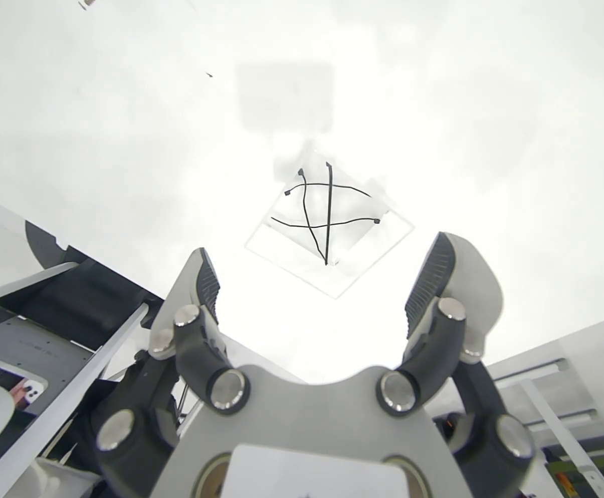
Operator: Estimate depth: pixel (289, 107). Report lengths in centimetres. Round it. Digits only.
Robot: 15
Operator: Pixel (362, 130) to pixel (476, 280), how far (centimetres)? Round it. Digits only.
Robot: 13
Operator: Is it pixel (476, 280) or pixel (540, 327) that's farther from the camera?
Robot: pixel (540, 327)
